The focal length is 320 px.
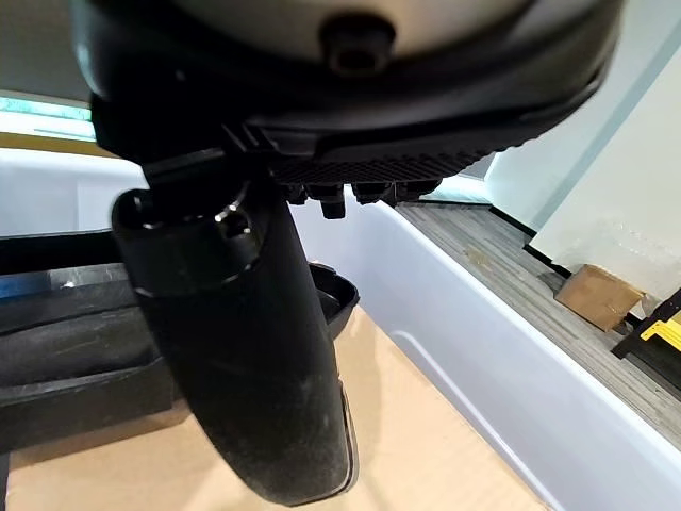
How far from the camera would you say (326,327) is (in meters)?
0.07

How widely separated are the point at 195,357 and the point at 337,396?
0.04 meters

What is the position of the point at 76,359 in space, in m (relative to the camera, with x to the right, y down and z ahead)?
(-0.126, 0.046, 0.152)

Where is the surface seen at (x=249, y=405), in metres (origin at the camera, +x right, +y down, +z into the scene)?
(-0.019, 0.029, 0.065)

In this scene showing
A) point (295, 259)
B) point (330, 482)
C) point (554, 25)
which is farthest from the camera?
point (330, 482)

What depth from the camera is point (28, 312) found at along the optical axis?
0.16m

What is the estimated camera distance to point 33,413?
0.393ft

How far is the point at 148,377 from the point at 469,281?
7.82 inches

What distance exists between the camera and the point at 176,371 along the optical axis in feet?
0.20

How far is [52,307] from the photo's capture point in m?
0.17

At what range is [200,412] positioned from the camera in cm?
6.6

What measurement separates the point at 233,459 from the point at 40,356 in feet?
0.46

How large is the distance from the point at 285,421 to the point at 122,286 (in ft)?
0.55

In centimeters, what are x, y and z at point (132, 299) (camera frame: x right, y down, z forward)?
(-11.8, 2.1, 18.1)

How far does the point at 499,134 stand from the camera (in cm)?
5.5

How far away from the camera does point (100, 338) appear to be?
0.16 meters

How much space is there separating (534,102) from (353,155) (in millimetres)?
30

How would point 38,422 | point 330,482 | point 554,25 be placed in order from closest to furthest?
1. point 554,25
2. point 330,482
3. point 38,422

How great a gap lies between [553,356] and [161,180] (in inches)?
8.41

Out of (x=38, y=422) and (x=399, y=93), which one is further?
(x=38, y=422)

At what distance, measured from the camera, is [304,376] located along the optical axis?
0.220 feet

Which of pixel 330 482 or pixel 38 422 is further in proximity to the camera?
pixel 38 422
